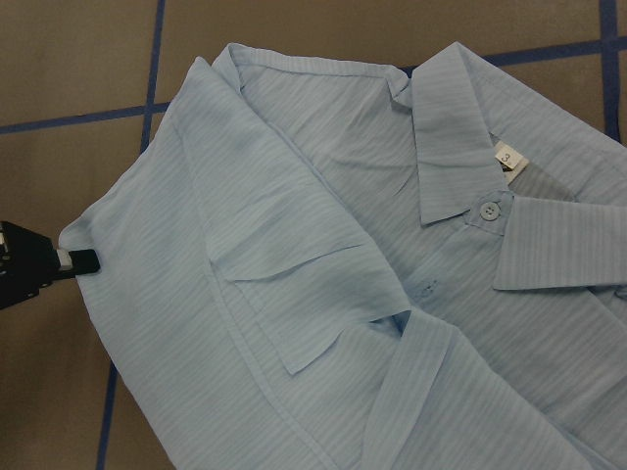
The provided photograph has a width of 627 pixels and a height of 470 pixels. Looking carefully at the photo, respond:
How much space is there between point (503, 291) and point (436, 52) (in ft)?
0.612

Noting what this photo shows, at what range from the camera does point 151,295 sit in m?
0.404

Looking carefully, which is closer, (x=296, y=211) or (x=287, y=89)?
(x=296, y=211)

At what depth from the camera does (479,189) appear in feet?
1.043

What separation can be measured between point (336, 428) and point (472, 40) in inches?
11.88

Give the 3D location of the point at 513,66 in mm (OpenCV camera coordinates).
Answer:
(143, -121, 325)

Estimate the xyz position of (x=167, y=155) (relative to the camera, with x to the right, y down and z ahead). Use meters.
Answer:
(-0.139, -0.074, 0.427)

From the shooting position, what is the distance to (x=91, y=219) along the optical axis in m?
0.449

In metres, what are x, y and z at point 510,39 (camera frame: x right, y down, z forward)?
(0.143, -0.141, 0.329)

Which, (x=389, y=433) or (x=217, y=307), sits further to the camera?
(x=217, y=307)

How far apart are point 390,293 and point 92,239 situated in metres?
0.302

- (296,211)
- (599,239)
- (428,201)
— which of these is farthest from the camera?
(296,211)

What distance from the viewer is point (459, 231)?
1.043 feet

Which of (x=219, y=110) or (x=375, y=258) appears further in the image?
(x=219, y=110)

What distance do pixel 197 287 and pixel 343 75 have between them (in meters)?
0.215

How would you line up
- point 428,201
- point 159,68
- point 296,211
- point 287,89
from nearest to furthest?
point 428,201 < point 296,211 < point 287,89 < point 159,68

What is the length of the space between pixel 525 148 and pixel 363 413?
0.705 feet

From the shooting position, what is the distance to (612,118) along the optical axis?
295 millimetres

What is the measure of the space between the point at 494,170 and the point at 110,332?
0.351 metres

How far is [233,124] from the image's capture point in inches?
15.76

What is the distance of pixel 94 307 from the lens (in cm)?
42.5

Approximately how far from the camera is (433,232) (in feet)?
1.062

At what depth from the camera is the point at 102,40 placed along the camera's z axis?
488 millimetres
